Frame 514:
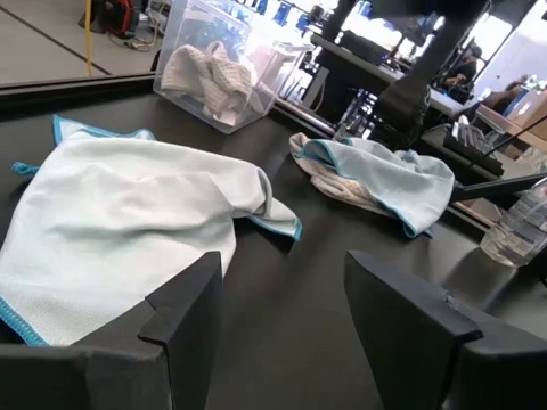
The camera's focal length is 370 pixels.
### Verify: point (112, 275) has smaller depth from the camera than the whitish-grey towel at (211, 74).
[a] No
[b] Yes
[b] Yes

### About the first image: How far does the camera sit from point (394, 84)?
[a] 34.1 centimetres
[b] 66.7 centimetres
[b] 66.7 centimetres

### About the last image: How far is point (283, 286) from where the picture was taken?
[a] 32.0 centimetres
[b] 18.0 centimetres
[a] 32.0 centimetres

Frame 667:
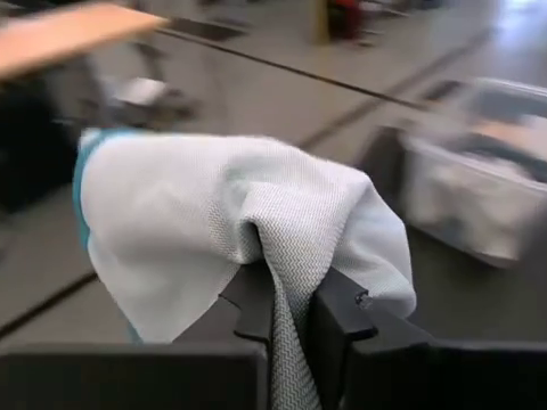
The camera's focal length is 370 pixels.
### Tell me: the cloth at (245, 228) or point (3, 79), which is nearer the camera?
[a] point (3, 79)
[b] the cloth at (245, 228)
[b] the cloth at (245, 228)

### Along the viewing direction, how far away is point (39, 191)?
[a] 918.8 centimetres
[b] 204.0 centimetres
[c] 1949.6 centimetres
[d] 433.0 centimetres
[b] 204.0 centimetres

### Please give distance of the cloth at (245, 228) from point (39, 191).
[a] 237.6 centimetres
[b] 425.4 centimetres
[a] 237.6 centimetres

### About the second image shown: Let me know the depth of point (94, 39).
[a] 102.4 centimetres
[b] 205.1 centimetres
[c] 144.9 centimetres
[c] 144.9 centimetres

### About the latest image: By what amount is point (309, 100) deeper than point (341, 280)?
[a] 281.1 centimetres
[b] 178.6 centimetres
[a] 281.1 centimetres

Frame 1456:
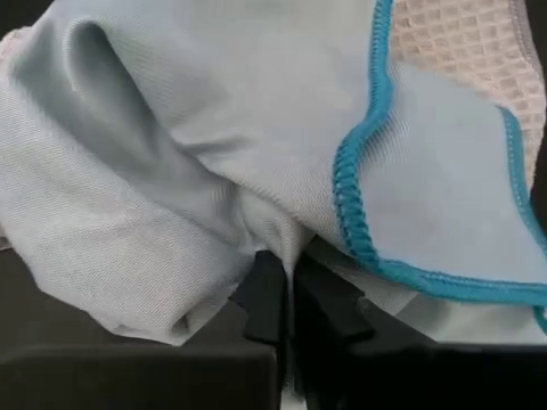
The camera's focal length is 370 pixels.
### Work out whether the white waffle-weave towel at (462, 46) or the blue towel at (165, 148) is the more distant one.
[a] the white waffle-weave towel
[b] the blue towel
[a] the white waffle-weave towel

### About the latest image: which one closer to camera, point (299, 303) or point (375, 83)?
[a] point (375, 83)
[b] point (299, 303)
[b] point (299, 303)

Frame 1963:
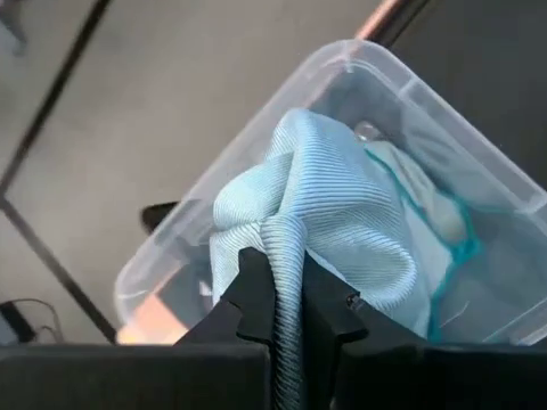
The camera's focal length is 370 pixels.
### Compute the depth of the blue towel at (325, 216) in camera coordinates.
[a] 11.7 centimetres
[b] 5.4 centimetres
[a] 11.7 centimetres

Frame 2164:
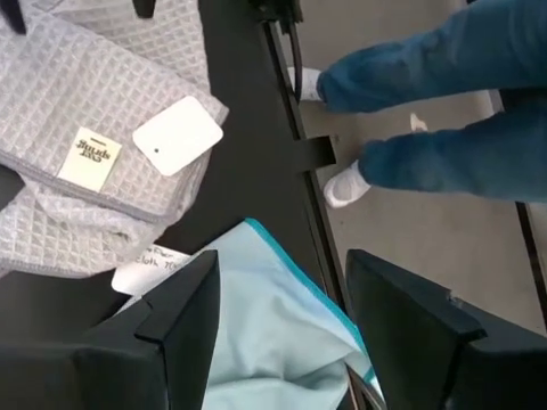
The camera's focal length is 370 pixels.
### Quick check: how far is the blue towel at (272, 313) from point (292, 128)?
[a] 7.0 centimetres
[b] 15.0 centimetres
[b] 15.0 centimetres

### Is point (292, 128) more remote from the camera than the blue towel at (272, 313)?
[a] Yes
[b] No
[a] Yes

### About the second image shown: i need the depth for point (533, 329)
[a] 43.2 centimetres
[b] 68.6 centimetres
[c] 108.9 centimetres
[a] 43.2 centimetres

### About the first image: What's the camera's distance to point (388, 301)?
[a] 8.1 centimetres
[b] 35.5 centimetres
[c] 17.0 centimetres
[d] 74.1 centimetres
[a] 8.1 centimetres

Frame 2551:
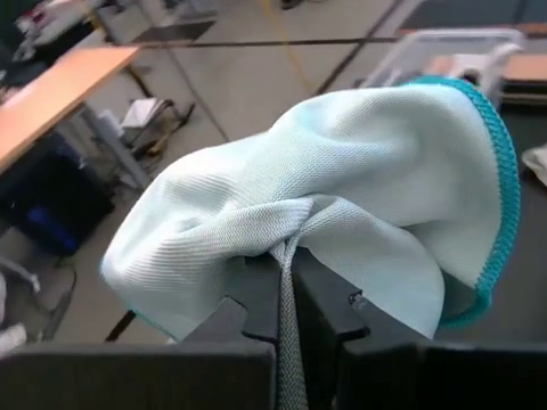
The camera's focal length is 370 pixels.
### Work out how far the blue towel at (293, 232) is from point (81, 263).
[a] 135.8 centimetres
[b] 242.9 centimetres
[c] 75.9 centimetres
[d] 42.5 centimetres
[b] 242.9 centimetres

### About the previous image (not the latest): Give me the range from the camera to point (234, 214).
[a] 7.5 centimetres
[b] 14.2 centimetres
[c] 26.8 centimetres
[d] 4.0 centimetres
[c] 26.8 centimetres

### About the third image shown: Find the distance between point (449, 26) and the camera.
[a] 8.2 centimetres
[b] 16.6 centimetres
[b] 16.6 centimetres

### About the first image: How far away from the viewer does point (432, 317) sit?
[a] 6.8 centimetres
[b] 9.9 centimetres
[a] 6.8 centimetres

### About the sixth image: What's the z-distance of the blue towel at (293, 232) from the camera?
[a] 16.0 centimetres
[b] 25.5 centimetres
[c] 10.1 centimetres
[c] 10.1 centimetres

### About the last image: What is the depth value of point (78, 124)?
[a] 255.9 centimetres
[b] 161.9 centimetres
[a] 255.9 centimetres

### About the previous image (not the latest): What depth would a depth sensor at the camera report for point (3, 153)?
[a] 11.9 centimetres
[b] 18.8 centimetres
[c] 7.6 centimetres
[b] 18.8 centimetres

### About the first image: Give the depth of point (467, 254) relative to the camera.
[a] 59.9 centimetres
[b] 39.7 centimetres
[a] 59.9 centimetres

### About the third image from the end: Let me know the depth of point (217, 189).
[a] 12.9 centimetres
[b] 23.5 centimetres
[b] 23.5 centimetres

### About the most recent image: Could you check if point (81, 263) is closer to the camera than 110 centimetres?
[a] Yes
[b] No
[b] No

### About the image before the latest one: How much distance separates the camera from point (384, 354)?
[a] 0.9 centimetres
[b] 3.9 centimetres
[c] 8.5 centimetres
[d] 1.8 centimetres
[c] 8.5 centimetres

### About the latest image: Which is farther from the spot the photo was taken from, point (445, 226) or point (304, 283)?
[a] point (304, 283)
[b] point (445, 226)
[b] point (445, 226)

